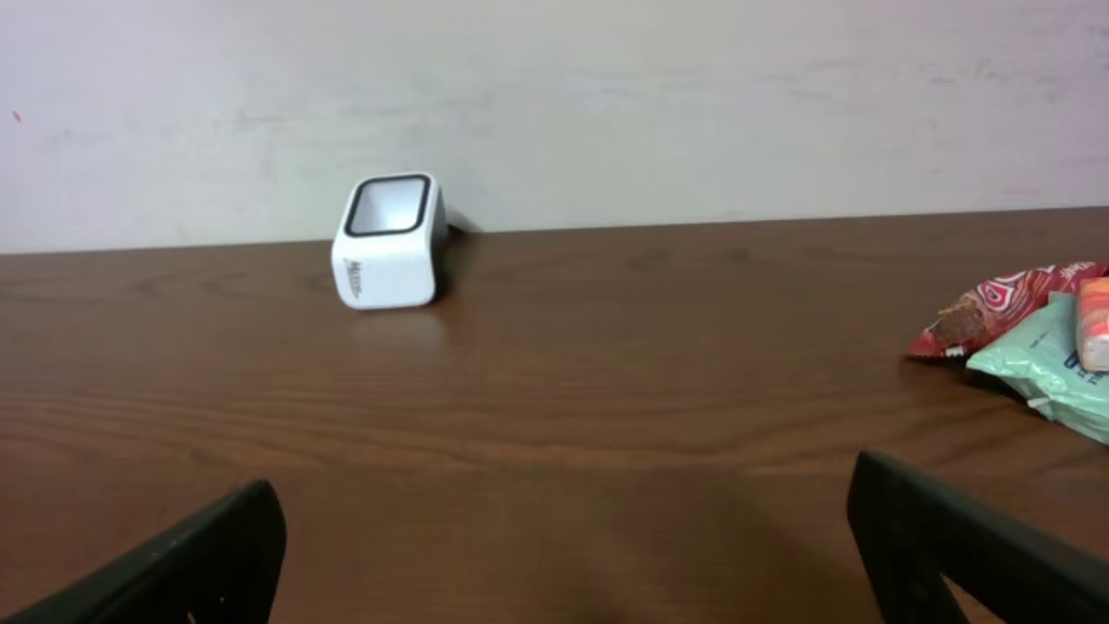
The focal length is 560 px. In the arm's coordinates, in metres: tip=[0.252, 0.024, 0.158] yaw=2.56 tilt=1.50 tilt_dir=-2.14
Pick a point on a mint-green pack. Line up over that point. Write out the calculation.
Mint-green pack: at (1030, 356)
Going straight down, the gripper lands: below the image
Error right in the image ≈ 0.261 m
Error up in the image ≈ 0.202 m
Image right, in the arm's axes = (cos(yaw), sin(yaw)) = (cos(2.56), sin(2.56)) = (-0.836, 0.549)
Image up, in the arm's axes = (-sin(yaw), cos(yaw)) = (-0.549, -0.836)
Move = error right × image right + error up × image up = 0.261 × (-0.836, 0.549) + 0.202 × (-0.549, -0.836) = (-0.329, -0.026) m
Goal = tip + move = (0.252, 0.024) + (-0.329, -0.026) = (-0.077, -0.002) m
Length of the move = √((-0.329)² + (-0.026)²) = 0.330 m
Lined up to begin with (within 0.02 m)? 0.330 ≥ 0.02, so no
